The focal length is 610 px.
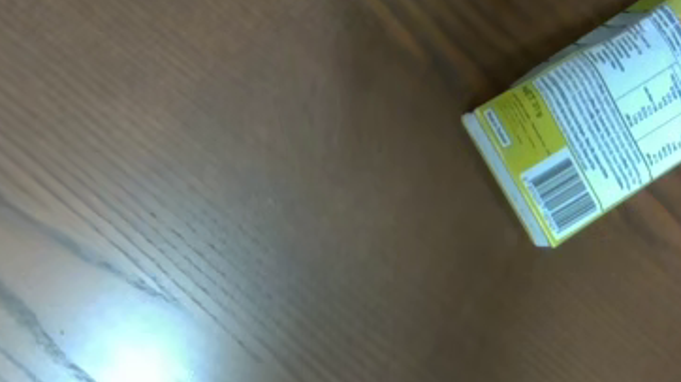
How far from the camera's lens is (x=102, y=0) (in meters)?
0.31

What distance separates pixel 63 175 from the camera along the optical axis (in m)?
0.31

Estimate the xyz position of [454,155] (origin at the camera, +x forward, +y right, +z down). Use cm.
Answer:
(33.5, 5.9, -1.8)

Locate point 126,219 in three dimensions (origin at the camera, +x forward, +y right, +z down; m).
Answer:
(0.316, -0.114, 0.015)

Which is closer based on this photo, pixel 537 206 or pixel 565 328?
pixel 537 206

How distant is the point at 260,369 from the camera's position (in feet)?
1.07

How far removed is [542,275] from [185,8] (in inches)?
9.33

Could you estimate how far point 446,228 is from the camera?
0.34 metres

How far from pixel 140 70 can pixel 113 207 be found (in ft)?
0.24

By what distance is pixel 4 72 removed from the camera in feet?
1.01

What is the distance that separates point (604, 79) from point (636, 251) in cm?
10.1

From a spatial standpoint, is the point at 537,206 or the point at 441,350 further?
the point at 441,350

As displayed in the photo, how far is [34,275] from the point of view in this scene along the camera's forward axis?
31.1 centimetres

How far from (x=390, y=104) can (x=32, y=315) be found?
0.731 ft

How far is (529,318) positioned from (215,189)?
185mm

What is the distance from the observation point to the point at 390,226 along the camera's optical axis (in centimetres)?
33.2

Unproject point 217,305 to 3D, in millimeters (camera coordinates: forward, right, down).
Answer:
(323, -67, 62)

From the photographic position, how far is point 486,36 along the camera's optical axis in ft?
1.10

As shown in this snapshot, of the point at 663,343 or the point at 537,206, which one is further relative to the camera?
the point at 663,343

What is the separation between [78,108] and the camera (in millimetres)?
312

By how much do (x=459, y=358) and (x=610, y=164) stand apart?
0.13 metres
